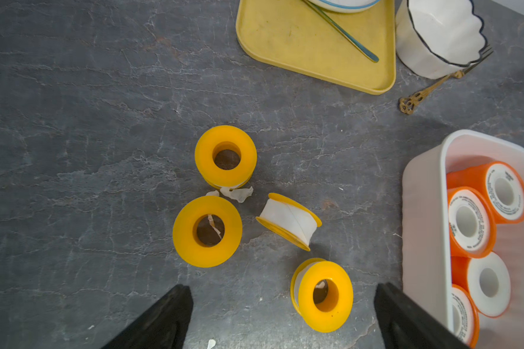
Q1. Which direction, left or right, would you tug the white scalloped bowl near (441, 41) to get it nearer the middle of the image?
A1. left

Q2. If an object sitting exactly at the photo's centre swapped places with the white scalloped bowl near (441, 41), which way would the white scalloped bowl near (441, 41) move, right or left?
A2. left

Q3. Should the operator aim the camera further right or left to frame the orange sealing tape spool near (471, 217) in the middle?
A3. right

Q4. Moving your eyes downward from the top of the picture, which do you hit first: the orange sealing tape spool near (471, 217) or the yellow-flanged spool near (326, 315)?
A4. the orange sealing tape spool

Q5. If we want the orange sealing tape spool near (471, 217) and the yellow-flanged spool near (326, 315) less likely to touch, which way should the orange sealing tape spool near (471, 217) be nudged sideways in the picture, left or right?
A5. right

